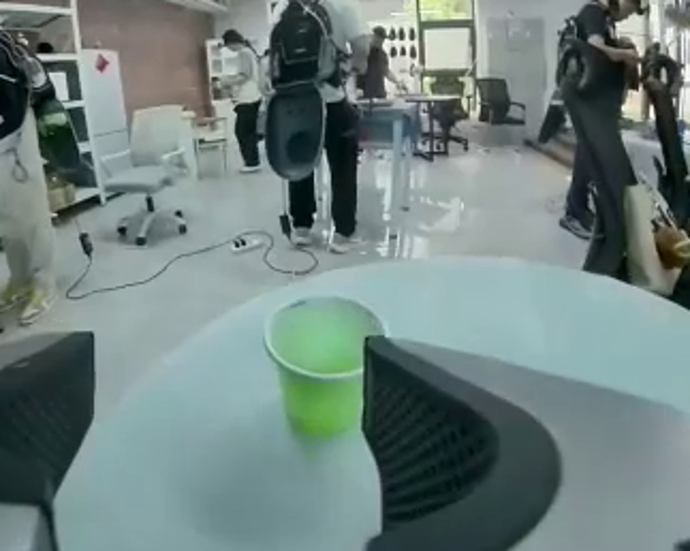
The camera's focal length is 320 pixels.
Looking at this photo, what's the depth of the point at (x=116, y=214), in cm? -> About 226 cm from the camera.
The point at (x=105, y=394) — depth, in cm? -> 97 cm from the camera.
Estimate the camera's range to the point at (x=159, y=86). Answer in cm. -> It's 352 cm away.
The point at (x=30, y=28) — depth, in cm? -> Roughly 140 cm.
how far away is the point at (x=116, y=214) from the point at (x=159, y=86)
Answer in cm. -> It's about 262 cm.
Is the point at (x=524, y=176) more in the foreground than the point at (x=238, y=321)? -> no
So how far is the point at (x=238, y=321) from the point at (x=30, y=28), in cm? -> It comes to 356 cm.
